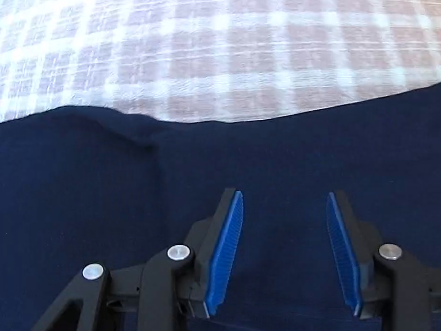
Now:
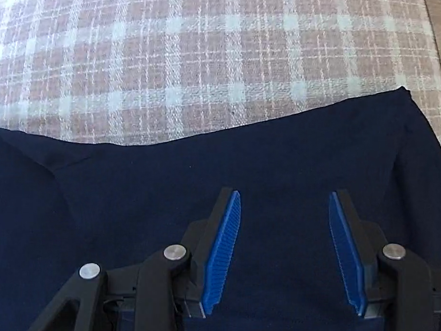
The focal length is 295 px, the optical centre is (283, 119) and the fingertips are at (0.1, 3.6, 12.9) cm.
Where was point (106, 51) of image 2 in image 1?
[209, 38]
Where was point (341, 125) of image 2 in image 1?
[440, 103]
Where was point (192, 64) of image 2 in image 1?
[300, 52]
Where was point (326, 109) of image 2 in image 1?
[426, 90]
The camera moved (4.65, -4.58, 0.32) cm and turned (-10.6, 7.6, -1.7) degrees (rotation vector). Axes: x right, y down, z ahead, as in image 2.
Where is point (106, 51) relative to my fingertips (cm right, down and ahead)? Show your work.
Match in image 1: (209, 38)
Lens distortion: too large to triangulate
Depth ≈ 17.0 cm
Right of the camera ≈ -12.0 cm
Down from the camera ≈ -4.6 cm
Offset = (right, down, depth) − fingertips = (-12.0, -4.6, 17.0) − (0.1, 3.6, 12.9) = (-12.1, -8.2, 4.1) cm
Between the fingers? no
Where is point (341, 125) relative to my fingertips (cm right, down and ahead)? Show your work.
Match in image 1: (440, 103)
Lens distortion: large, but it has little effect on this depth
With the camera's turn undone = (440, 103) rotated by (10.6, -7.6, 1.7) degrees = (397, 54)
Disparity in y = 54 − 125 = -71 px
Pixels from centre = 54 − 119 = -65 px
Depth = (focal length × move down − pixels from centre × move ahead) ÷ disparity = (295 × (-4.58) − (-65) × 0.32) ÷ (-71) = (-1351.1 − (-20.8)) ÷ (-71) = -1330.3 ÷ (-71) = 18.7 cm
Right of the camera = (x − centre x) × depth ÷ focal length = (341 − 283) × 18.7 ÷ 295 = 3.7 cm
Down from the camera = (y − centre y) × depth ÷ focal length = (125 − 119) × 18.7 ÷ 295 = 0.4 cm
Offset = (right, down, depth) − fingertips = (3.7, 0.4, 18.7) − (0.1, 3.6, 12.9) = (3.6, -3.2, 5.8) cm
Between the fingers? no
